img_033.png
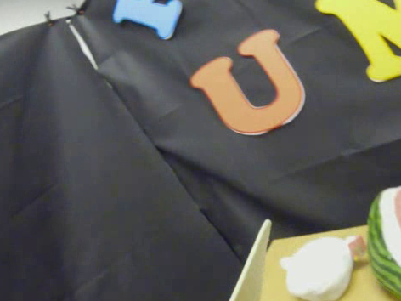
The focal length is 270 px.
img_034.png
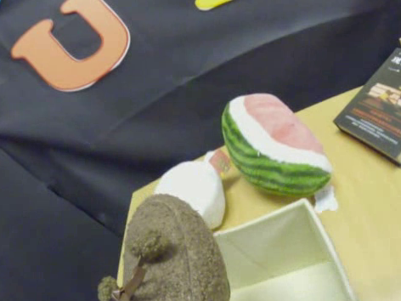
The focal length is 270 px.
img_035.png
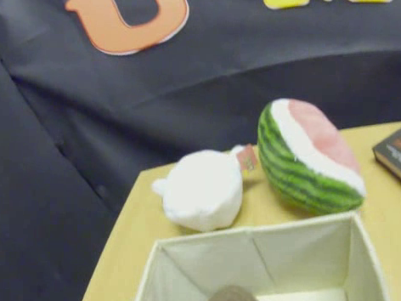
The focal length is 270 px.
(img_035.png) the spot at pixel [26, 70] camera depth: 28 inches
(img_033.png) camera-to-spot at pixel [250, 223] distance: 38 inches
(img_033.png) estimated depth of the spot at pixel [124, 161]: 39 inches
